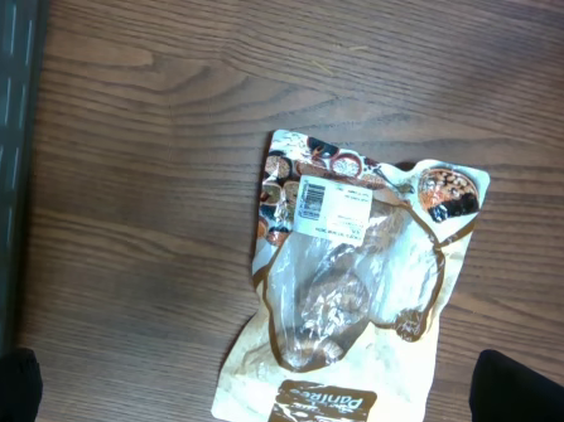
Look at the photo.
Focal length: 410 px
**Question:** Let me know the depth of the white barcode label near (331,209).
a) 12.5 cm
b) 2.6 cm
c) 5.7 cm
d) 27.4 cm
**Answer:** d

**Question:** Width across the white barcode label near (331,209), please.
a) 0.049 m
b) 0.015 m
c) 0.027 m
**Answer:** a

